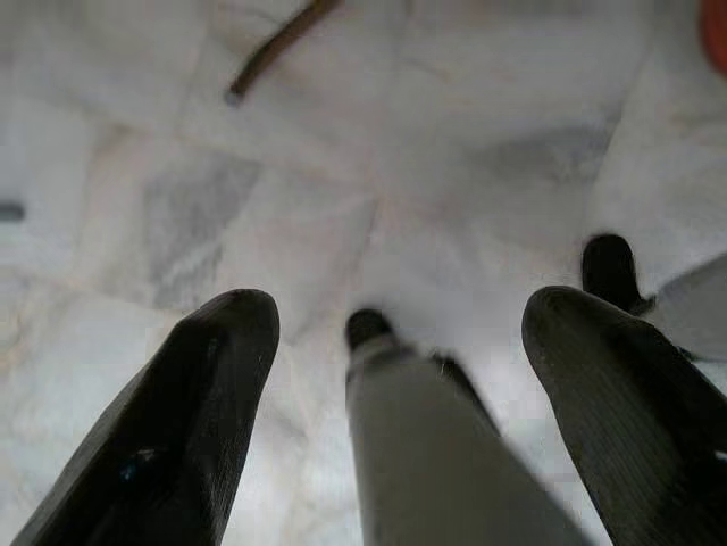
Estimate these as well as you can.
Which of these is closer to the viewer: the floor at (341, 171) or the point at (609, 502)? The point at (609, 502) is closest.
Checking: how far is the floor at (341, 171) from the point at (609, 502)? 23.9 inches or so.
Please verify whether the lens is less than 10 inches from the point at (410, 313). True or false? false
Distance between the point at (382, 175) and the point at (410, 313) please About 7.8 inches, straight-line.
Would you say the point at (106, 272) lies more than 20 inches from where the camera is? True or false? true
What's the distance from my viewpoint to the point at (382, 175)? 25.5 inches from the camera.
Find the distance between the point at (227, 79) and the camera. I'd estimate 25.5 inches.
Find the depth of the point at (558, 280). About 25.6 inches.
